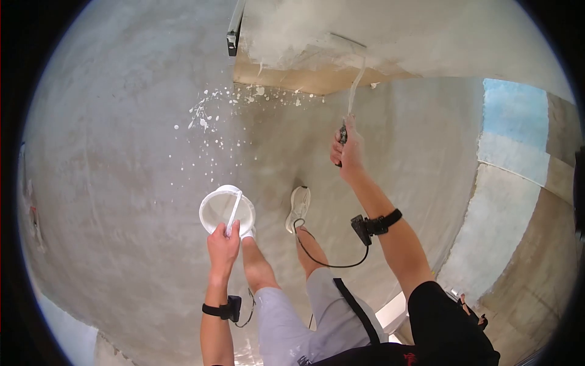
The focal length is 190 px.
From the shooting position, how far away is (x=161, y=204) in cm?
82.1

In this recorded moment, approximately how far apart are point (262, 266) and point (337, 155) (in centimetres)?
56.6

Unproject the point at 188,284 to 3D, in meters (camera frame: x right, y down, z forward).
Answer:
(-0.808, 0.637, 1.023)

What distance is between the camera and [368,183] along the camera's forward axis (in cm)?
36.2

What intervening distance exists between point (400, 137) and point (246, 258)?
52.73 inches

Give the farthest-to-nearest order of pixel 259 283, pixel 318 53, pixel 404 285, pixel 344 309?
pixel 259 283 > pixel 344 309 > pixel 318 53 > pixel 404 285

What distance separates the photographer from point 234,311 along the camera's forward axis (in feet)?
1.21

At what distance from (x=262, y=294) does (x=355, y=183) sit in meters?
0.49

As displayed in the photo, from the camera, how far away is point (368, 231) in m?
0.39

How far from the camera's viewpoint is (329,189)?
45.88 inches

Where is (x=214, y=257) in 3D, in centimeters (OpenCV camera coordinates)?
(-20.6, 14.9, 38.7)

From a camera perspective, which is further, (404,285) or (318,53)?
(318,53)

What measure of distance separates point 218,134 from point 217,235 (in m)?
0.61

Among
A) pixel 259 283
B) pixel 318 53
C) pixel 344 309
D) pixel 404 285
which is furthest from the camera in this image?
pixel 259 283

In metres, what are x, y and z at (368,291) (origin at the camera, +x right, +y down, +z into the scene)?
(0.738, 1.102, 1.811)

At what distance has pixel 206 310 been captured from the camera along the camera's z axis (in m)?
0.32

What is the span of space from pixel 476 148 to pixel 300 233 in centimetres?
335.7

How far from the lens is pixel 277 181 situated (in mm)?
1033

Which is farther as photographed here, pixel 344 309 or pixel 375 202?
pixel 344 309

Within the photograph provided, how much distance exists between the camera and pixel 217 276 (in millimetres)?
361

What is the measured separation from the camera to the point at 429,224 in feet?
6.45

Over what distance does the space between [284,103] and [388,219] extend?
31.00 inches
